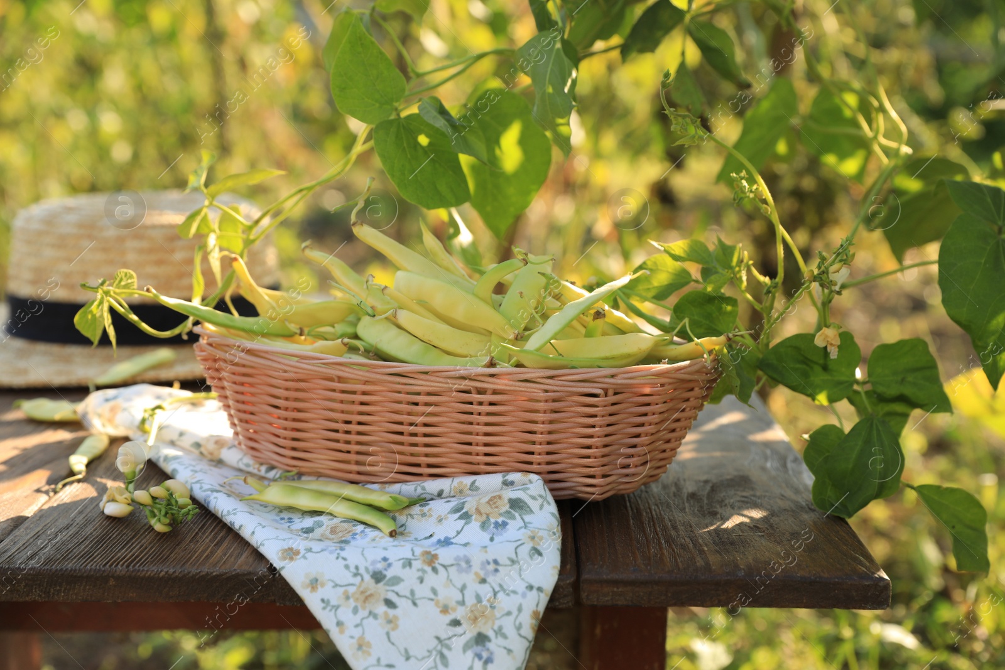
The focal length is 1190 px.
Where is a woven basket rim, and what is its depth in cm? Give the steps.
Pixel: (446, 370)
Opposite edges: (193, 329), (711, 366)
Size in the image = √((711 − 193)² + (366 − 329)²) = 519 px
Real size ≈ 31.9 cm
Depth = focal length × real size ÷ size in the image = 1190 × 31.9 ÷ 519 = 73.1 cm
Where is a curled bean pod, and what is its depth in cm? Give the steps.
Pixel: (48, 409)
Opposite edges: (14, 405), (80, 417)
Size in the image = √((80 − 14)² + (417 − 405)²) = 67 px
Real size ≈ 5.4 cm
Depth = focal length × real size ÷ size in the image = 1190 × 5.4 ÷ 67 = 95.9 cm
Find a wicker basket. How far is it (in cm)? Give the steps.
Pixel: (456, 417)
Opposite edges: (223, 405), (686, 429)
Size in the image = √((686 − 223)² + (429 − 405)²) = 464 px
Real size ≈ 29.0 cm
Depth = focal length × real size ÷ size in the image = 1190 × 29.0 ÷ 464 = 74.4 cm
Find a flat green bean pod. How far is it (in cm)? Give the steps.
Pixel: (324, 504)
Opposite edges: (241, 498), (396, 524)
Size in the image = √((396 − 241)² + (524 − 498)²) = 157 px
Real size ≈ 9.9 cm
Depth = focal length × real size ÷ size in the image = 1190 × 9.9 ÷ 157 = 75.0 cm
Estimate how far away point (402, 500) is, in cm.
74.4
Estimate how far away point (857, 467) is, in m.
0.76
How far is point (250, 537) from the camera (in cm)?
72.1
